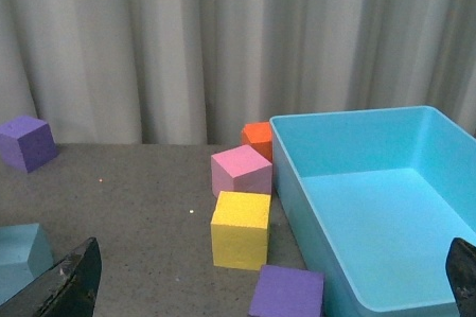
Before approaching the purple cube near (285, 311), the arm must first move 3.7 cm to the right and 21.4 cm down.
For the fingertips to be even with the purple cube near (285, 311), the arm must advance 15.9 cm.
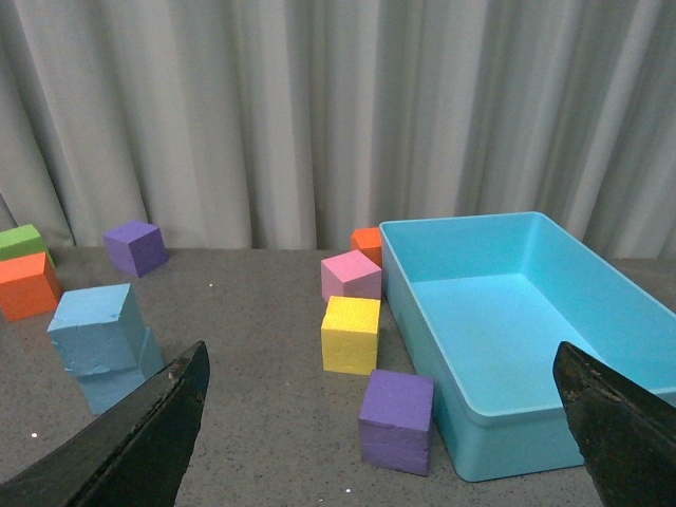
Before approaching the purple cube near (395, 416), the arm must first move 3.8 cm to the right and 21.6 cm down.
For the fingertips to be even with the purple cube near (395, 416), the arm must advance 15.8 cm.
